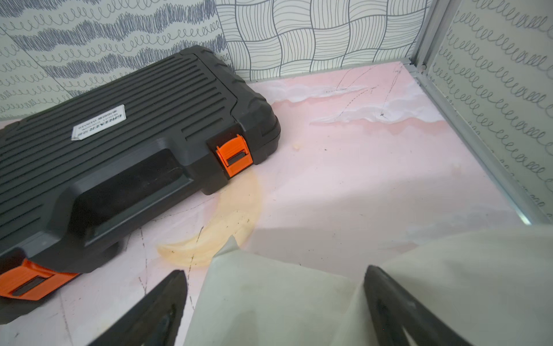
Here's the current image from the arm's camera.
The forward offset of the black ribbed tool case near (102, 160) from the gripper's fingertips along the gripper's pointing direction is five inches.
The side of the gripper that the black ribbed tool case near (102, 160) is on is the left.
